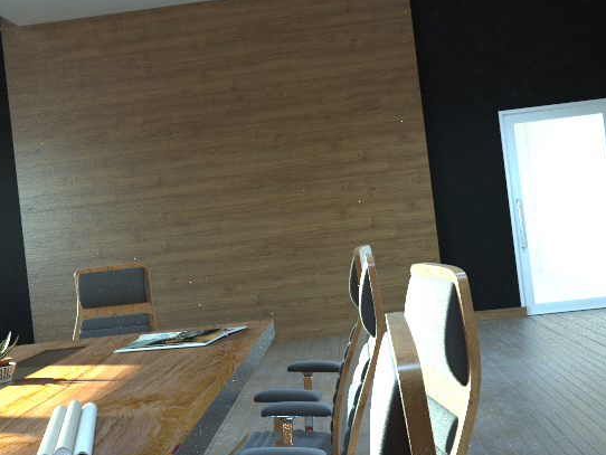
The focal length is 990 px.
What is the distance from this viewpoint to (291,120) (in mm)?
10515

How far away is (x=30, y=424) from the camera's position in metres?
2.51

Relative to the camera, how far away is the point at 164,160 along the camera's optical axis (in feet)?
34.7

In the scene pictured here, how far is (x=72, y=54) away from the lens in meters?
10.6

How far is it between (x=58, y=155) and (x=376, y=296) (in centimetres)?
861

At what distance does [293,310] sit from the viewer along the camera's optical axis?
10533 mm

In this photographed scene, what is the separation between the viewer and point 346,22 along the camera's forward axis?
1048cm

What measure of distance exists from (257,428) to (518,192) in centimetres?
532

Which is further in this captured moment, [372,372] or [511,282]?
[511,282]

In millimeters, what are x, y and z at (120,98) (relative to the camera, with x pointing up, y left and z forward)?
(1391, 1978, 10595)

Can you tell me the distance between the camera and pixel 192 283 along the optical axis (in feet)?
34.7

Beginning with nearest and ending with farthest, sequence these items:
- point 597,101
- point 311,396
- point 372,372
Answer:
1. point 372,372
2. point 311,396
3. point 597,101

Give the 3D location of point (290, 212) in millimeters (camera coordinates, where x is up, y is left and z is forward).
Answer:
(156, 140, 10521)

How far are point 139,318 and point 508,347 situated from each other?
427cm

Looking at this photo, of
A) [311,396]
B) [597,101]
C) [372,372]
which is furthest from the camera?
[597,101]

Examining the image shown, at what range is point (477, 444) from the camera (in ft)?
16.9

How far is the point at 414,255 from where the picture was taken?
10471mm

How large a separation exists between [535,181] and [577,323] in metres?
1.75

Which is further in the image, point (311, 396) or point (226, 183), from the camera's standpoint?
point (226, 183)

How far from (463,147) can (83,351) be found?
7.05 meters

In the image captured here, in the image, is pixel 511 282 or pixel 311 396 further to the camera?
pixel 511 282

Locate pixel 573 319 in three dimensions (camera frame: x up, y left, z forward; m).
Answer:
(-0.89, -2.63, 9.84)

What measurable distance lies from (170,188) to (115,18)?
6.37 feet
